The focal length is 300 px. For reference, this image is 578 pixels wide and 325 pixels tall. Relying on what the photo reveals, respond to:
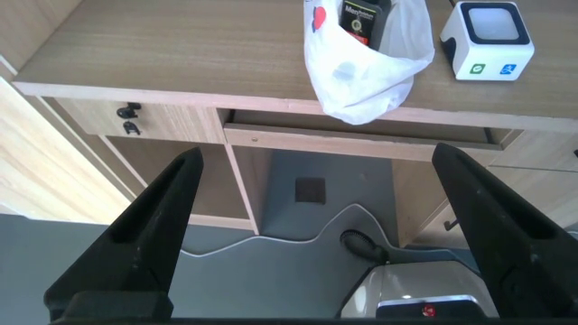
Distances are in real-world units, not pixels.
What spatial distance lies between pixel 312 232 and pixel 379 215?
0.802 ft

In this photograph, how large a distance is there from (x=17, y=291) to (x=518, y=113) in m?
1.349

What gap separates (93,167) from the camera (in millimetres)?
638

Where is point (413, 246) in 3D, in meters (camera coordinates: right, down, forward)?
(0.412, 0.255, 0.953)

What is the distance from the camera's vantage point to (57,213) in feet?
2.936

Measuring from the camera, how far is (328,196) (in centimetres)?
107.2

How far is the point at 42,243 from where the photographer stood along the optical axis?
0.996 metres

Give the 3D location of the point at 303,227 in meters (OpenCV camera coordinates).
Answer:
(0.059, 0.203, 1.009)

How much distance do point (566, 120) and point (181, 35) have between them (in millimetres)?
605

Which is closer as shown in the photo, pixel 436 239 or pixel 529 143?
pixel 529 143

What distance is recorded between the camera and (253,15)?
541mm

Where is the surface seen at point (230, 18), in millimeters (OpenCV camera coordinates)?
(-102, -274, 537)

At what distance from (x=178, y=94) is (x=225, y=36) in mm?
149

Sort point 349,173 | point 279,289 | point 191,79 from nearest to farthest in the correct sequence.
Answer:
point 191,79 < point 279,289 < point 349,173

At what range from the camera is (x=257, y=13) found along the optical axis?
544mm

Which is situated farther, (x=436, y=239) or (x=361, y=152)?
(x=436, y=239)

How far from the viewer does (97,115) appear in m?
0.515

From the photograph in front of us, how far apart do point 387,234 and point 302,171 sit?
0.377m

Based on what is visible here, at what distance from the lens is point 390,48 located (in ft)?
1.502

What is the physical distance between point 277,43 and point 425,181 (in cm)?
55.5

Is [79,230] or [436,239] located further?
[79,230]

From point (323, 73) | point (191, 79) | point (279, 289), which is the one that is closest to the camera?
point (323, 73)

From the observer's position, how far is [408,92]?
0.410 meters
